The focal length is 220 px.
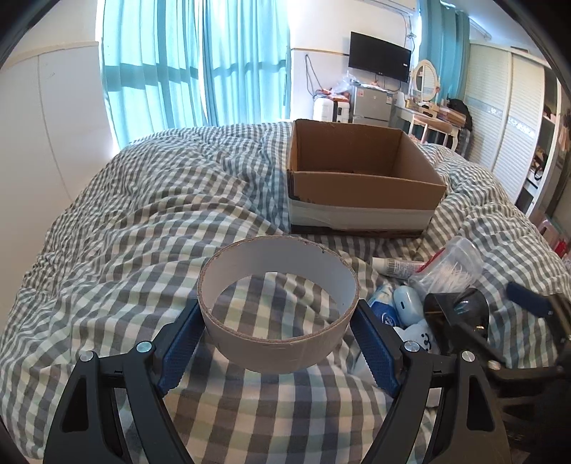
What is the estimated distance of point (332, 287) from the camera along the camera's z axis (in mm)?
131

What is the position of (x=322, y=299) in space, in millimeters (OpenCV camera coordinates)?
(40, 49, 187)

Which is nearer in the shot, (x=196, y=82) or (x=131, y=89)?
(x=131, y=89)

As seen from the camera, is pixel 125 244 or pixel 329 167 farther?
pixel 329 167

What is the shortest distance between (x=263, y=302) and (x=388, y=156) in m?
0.396

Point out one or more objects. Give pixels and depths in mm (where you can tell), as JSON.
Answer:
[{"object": "TV", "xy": [380, 66]}, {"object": "rumpled grey-checked duvet", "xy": [142, 232], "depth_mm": 186}, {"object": "cardboard tape ring", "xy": [278, 332]}]

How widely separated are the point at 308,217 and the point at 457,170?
495mm

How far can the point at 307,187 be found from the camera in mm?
249

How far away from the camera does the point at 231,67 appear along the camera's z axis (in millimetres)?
1699

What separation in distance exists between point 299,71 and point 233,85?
0.700 meters

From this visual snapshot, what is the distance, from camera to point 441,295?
0.157 metres

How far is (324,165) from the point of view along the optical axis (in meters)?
0.419

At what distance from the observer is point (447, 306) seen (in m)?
0.144

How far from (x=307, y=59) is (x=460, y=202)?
2.213 m

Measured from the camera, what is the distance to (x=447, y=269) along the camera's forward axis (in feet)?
0.647

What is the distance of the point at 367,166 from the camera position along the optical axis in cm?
40.8

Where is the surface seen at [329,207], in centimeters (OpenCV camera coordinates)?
(6.5, -4.6, 26.7)

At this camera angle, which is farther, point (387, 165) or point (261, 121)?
point (261, 121)
